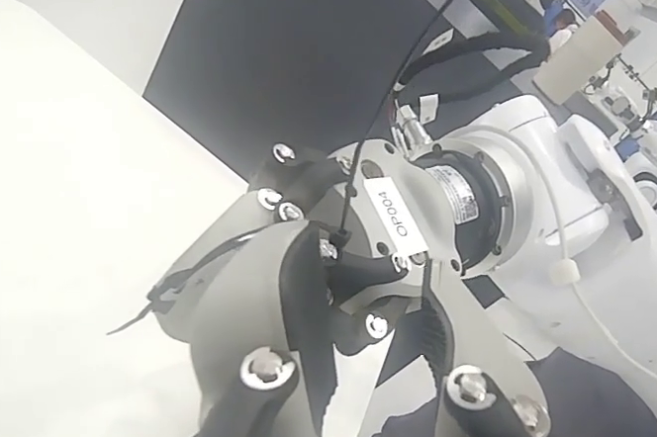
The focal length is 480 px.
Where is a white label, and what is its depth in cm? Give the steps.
Location: (399, 219)
Edge pixels: (379, 177), (411, 254)
Apparent span = √((411 - 379)² + (254 - 177)²) = 83 px
Actual span ≈ 3.5 cm
Distance = focal length × actual span / apparent span = 480 × 3.5 / 83 = 20.2 cm
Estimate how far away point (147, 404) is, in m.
0.347
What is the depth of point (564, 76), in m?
0.827
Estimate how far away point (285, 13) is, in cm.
70.3
